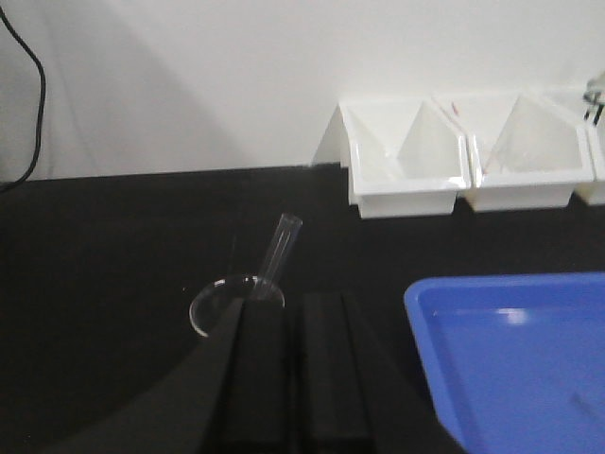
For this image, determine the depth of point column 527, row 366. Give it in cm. Approx. 42.6 cm
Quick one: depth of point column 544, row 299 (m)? Approx. 0.481 m
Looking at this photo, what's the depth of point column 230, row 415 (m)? Approx. 0.075 m
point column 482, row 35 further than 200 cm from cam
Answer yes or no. No
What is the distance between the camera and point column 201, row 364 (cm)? Approx. 8.5 cm
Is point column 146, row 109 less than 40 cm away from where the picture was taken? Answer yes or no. No
